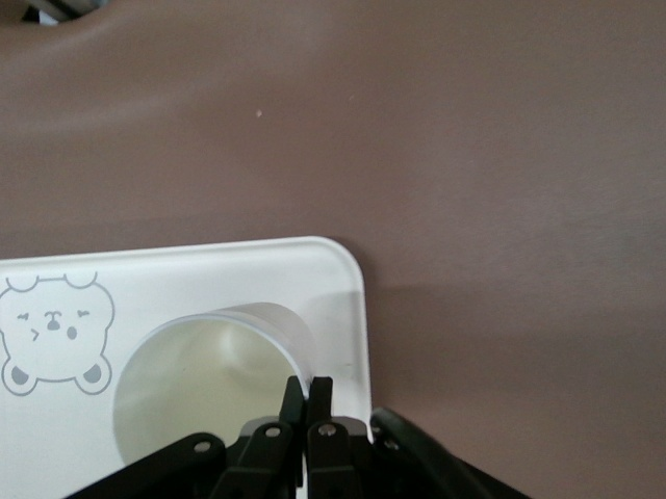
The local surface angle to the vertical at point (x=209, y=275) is 89 degrees.
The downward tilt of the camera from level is 80 degrees.
